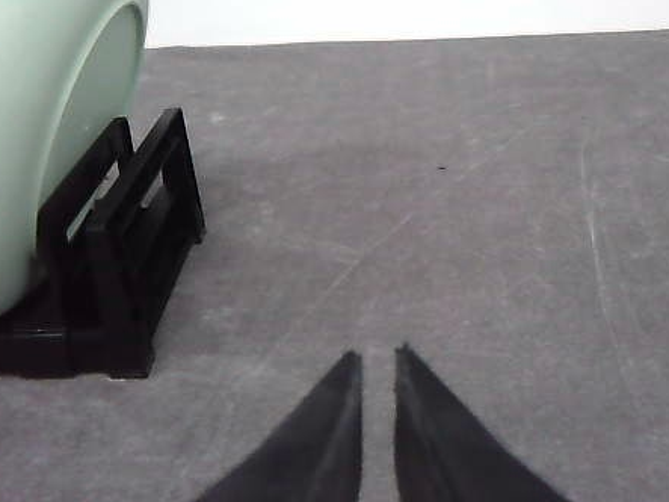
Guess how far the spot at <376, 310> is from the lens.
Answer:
0.33 m
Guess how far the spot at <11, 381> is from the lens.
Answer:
0.31 m
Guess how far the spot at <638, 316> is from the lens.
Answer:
0.32 m
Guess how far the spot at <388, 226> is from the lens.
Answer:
0.40 m
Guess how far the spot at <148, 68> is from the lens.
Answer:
0.65 m
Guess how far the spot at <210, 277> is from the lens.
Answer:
0.37 m
